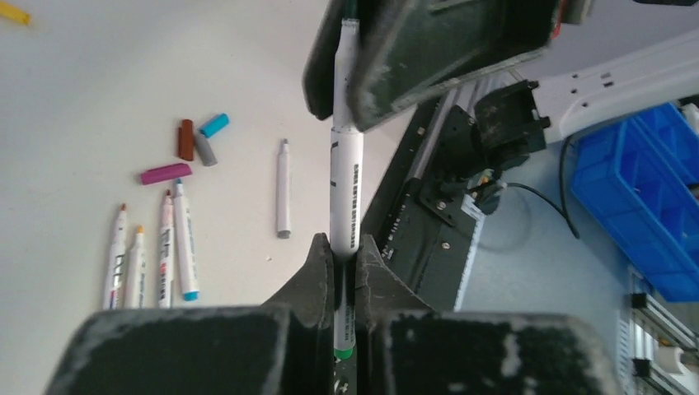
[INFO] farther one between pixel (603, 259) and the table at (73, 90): Pixel (603, 259).
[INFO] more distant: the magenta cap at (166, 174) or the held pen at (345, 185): The magenta cap.
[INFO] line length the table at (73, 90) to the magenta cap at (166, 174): 106 mm.
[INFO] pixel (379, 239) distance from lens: 428 mm.
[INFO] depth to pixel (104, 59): 329 mm.
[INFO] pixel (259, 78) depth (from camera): 405 mm.
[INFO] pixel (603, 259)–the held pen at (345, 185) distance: 725 mm.
